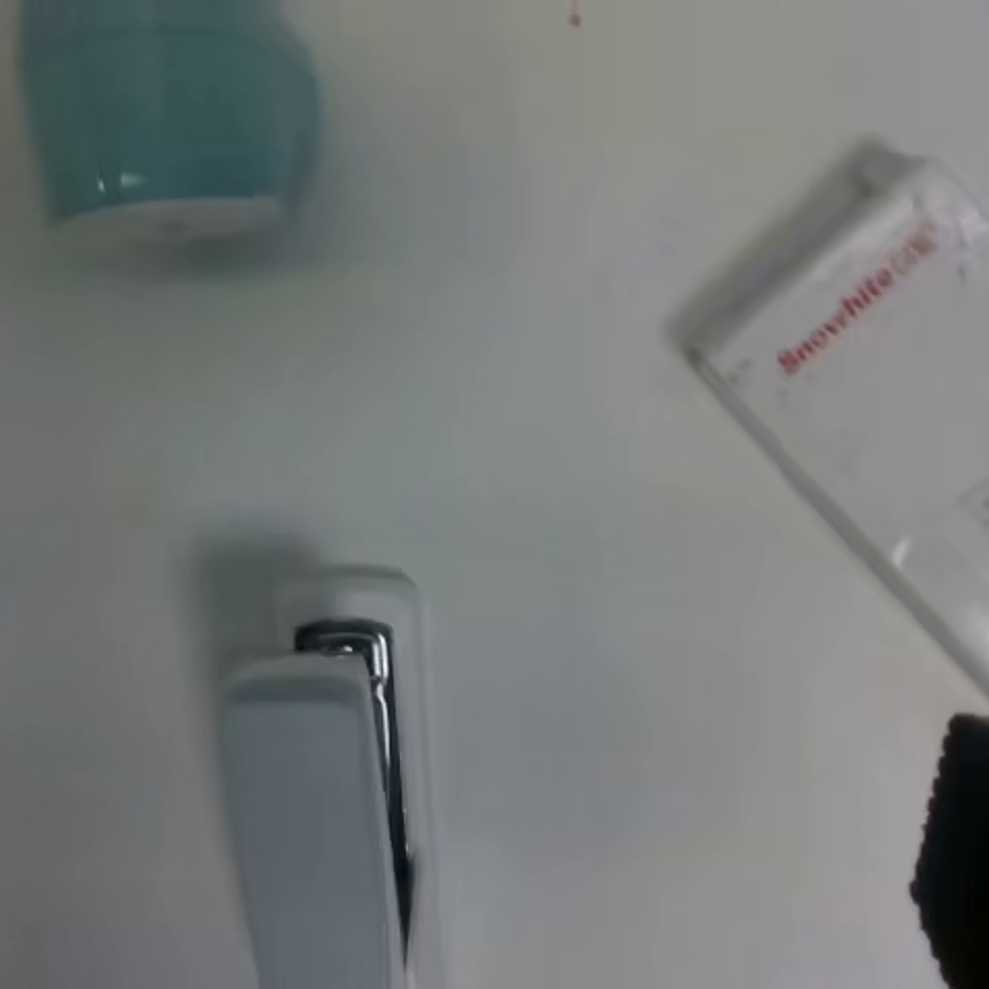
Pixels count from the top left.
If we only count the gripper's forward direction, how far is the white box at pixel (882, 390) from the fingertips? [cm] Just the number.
20.4
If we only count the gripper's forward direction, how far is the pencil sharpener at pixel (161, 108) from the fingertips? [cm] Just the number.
20.1
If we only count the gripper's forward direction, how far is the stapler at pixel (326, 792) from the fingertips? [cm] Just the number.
16.3
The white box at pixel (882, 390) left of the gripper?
no
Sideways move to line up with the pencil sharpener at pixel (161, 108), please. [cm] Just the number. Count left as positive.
4.8
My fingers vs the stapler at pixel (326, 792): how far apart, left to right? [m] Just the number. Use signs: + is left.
0.013
